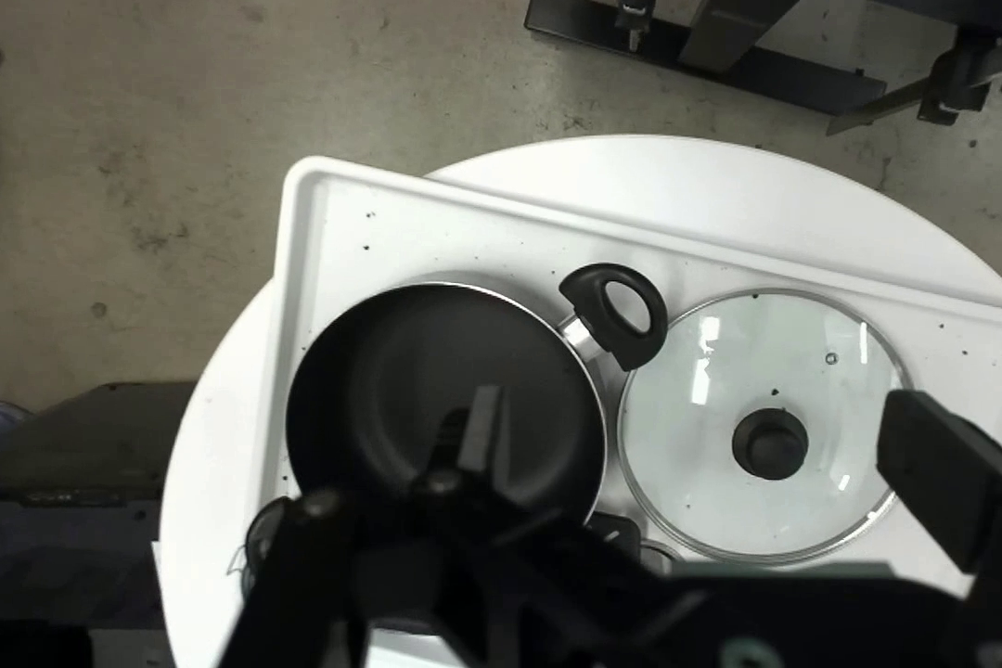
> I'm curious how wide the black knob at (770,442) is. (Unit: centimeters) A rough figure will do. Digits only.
6
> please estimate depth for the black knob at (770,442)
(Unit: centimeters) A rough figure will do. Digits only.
55
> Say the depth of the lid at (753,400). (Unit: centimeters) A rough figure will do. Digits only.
59
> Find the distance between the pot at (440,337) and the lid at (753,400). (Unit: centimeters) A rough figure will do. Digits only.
28
